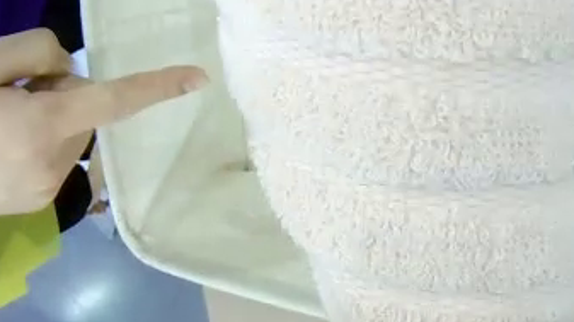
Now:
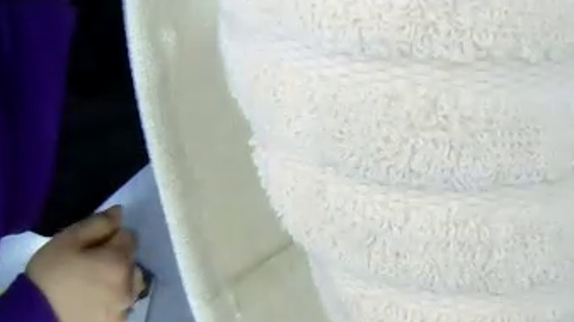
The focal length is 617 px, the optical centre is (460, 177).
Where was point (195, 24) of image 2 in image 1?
out of view
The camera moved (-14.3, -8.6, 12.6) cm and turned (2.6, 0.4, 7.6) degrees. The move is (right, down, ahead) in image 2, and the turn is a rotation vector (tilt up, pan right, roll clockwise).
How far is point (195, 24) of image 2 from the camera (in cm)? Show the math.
Same point in image 1: out of view, so can't triangulate
Estimated depth ≈ 15.8 cm
